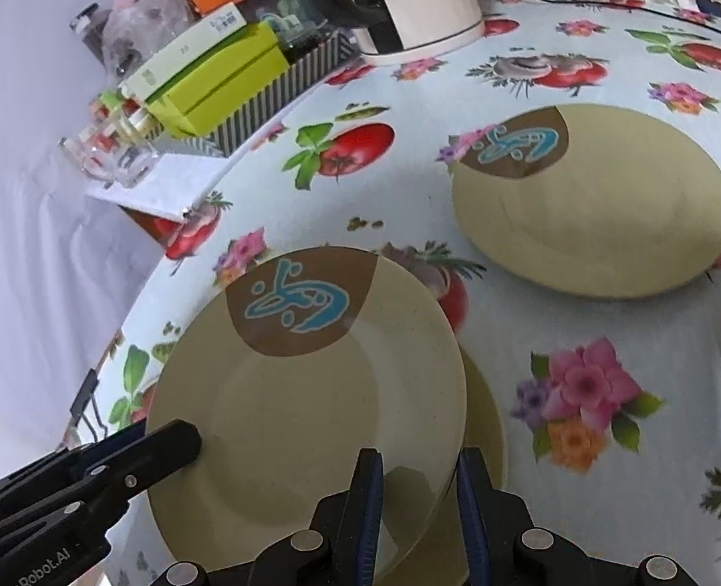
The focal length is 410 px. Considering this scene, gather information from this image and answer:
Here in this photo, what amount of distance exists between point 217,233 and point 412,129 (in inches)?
7.01

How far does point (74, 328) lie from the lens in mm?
921

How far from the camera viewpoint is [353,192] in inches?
10.92

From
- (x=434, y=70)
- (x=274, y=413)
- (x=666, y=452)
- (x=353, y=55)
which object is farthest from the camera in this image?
(x=353, y=55)

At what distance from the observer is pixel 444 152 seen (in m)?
0.263

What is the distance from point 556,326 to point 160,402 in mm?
186

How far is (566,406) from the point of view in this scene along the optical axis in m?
0.141

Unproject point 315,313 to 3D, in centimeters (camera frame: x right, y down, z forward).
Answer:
(-1.9, 0.8, 17.8)

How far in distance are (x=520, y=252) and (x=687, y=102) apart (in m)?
0.204

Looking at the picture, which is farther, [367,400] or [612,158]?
[612,158]

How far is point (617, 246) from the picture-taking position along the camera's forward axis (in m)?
0.163

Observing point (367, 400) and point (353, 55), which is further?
point (353, 55)

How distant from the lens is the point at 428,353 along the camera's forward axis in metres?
0.137

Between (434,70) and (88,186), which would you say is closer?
(434,70)

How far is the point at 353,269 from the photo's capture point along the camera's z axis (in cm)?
17.2

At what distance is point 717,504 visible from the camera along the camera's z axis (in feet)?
0.298

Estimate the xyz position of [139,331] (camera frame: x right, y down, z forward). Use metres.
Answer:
(-0.190, 0.026, 0.316)

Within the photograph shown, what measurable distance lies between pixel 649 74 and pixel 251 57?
1.354 ft

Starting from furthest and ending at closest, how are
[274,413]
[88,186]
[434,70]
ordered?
[88,186]
[434,70]
[274,413]

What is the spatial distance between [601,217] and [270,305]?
16.6 cm

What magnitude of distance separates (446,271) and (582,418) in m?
0.099

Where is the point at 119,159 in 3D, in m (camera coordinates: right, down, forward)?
(-0.402, -0.233, 0.575)

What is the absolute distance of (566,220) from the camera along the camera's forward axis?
7.24 inches
